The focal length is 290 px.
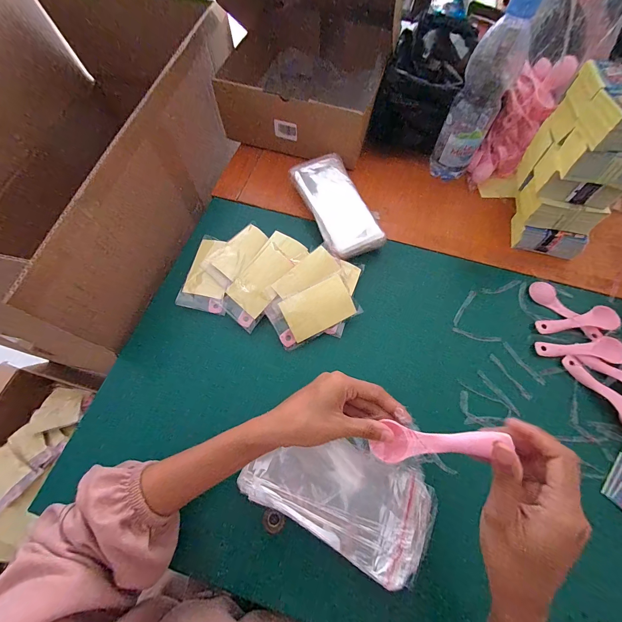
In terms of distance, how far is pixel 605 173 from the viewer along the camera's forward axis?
1.194 feet

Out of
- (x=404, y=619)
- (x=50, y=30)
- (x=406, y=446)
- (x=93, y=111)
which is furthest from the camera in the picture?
(x=93, y=111)

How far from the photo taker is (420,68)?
1.573 ft

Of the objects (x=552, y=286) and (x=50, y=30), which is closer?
(x=552, y=286)

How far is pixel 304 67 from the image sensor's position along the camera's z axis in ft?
1.99

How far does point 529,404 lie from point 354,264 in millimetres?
294

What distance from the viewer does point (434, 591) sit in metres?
0.29

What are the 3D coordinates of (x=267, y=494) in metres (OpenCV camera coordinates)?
(-0.047, 0.198, 0.317)

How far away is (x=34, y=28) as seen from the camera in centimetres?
55.6

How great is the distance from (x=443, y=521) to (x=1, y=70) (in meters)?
1.01

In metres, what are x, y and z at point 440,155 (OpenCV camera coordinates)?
(0.215, -0.257, 0.486)

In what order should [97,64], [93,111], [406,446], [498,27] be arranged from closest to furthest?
[406,446], [498,27], [97,64], [93,111]

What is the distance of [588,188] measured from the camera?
38.7cm

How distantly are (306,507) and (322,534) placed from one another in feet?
0.10

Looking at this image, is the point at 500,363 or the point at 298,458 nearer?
the point at 298,458

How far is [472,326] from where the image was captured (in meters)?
0.42

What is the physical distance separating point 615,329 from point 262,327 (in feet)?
1.60

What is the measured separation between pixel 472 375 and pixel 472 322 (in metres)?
0.08

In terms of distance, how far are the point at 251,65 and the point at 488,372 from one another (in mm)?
676

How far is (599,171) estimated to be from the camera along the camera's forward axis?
36.3 centimetres

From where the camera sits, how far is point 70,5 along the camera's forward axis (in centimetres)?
54.6

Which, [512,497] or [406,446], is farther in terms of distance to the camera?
[406,446]

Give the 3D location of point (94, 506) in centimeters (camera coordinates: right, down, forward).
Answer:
(-18.0, 16.2, 24.4)
